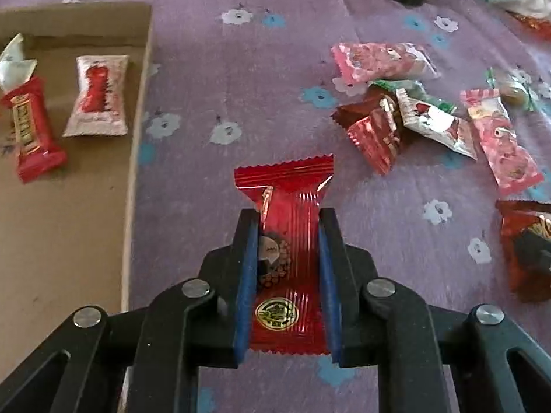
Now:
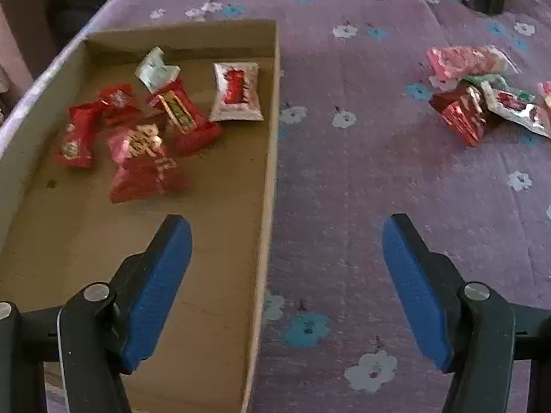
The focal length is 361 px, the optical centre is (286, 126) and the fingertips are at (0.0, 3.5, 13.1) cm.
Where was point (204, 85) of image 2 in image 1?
[66, 85]
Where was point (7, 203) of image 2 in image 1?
out of view
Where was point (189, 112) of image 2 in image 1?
[36, 126]
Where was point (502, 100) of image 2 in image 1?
[420, 113]
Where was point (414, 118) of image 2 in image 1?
[312, 133]
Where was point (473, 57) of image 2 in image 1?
[388, 57]
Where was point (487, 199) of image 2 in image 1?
[398, 237]
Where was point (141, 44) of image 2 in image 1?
[3, 29]
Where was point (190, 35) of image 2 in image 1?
[53, 19]
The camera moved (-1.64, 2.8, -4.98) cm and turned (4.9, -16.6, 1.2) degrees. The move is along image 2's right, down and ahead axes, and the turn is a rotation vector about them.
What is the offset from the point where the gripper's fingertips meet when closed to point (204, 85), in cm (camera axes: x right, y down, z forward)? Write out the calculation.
In image 1: (66, 85)
Lens distortion: too large to triangulate
Depth ≈ 30.0 cm
Right of the camera ≈ -7.0 cm
Down from the camera ≈ -3.5 cm
Offset = (right, down, depth) - fingertips = (-7.0, -3.5, 30.0) - (0.0, 3.5, 13.1) = (-7.0, -7.0, 16.9) cm
Between the fingers? no
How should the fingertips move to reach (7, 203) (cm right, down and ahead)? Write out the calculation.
In image 1: out of view, so can't triangulate
Depth ≈ 20.4 cm
Right of the camera ≈ -20.8 cm
Down from the camera ≈ 5.8 cm
Offset = (right, down, depth) - fingertips = (-20.8, 5.8, 20.4) - (0.0, 3.5, 13.1) = (-20.8, 2.3, 7.3) cm
Between the fingers? no
